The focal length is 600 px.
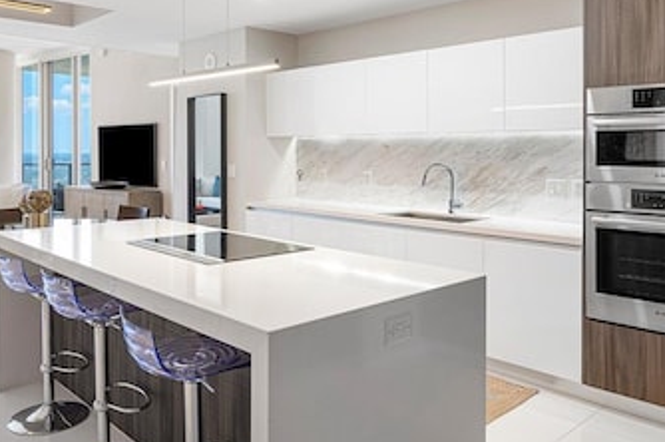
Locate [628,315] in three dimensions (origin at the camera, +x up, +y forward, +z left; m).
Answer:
(-0.47, 3.26, -1.52)

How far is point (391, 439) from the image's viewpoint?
6.85 feet

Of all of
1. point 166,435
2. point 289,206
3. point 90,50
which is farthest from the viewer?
point 90,50

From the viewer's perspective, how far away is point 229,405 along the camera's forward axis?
237cm

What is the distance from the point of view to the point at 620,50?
3.15 m

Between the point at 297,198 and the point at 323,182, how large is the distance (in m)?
0.35

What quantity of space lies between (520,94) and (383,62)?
3.94 ft

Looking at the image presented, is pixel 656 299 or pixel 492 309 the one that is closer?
pixel 656 299

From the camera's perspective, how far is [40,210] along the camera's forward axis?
4.88 metres

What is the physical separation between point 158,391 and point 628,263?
242cm

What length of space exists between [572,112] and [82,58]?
8238 millimetres

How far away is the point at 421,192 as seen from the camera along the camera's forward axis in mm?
4891

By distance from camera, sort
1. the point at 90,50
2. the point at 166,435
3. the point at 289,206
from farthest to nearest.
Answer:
the point at 90,50, the point at 289,206, the point at 166,435

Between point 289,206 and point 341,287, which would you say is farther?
point 289,206

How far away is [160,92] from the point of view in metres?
7.98

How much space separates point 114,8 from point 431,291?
3.72 metres

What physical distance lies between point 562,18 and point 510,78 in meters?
0.59

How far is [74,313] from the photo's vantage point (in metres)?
2.66

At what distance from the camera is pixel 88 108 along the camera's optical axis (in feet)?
30.7

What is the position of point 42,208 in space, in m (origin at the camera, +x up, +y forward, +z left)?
(0.12, 4.88, 2.37)

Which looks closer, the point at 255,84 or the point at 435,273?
the point at 435,273

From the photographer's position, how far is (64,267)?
2688 mm

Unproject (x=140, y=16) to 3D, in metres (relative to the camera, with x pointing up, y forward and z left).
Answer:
(1.71, 4.86, 1.61)
